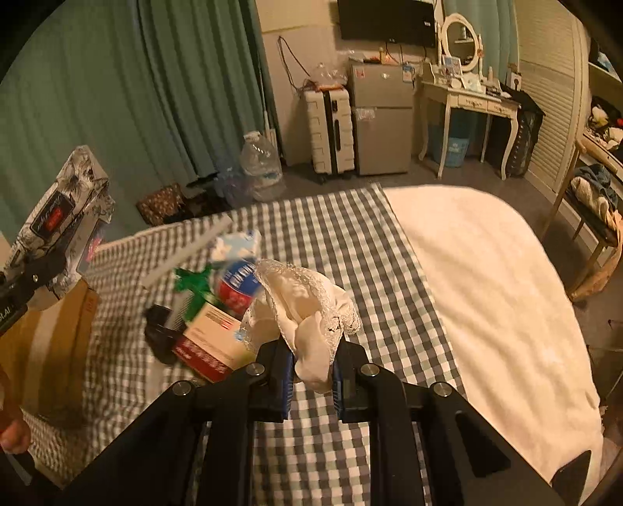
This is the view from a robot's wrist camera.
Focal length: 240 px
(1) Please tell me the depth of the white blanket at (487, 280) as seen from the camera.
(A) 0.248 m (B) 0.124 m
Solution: (A) 0.248 m
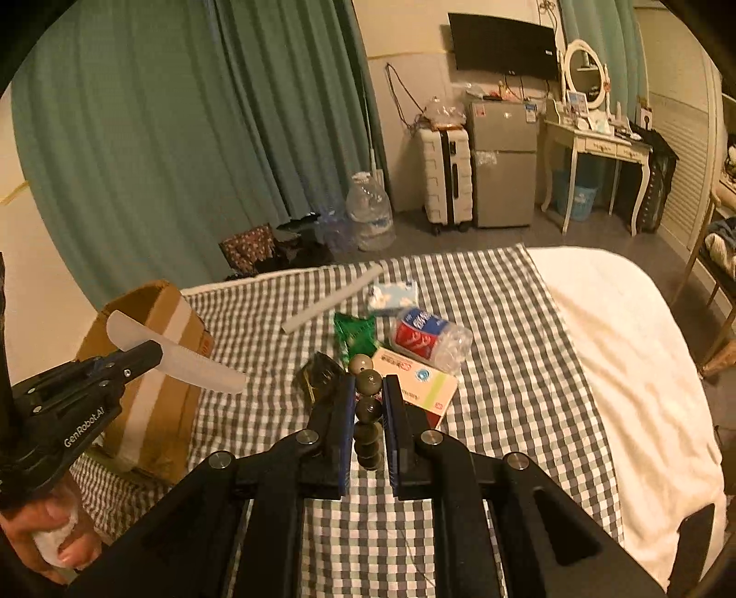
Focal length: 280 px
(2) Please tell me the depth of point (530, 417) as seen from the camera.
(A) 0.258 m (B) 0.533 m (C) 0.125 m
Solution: (A) 0.258 m
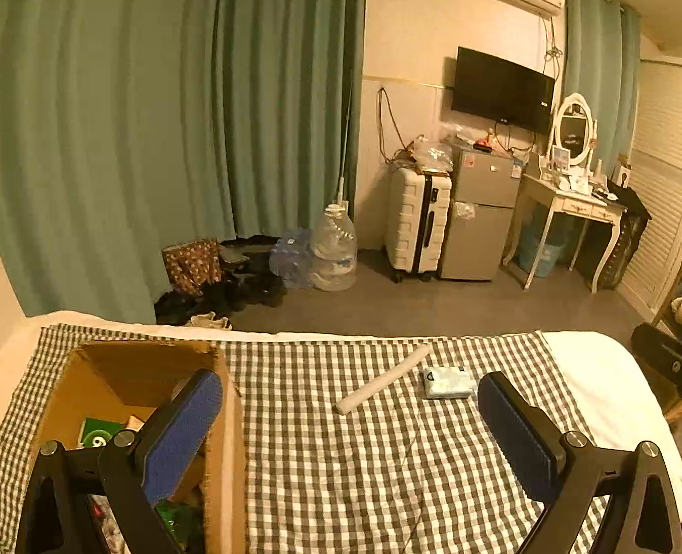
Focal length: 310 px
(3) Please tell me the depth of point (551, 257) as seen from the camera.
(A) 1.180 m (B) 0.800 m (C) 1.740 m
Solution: (C) 1.740 m
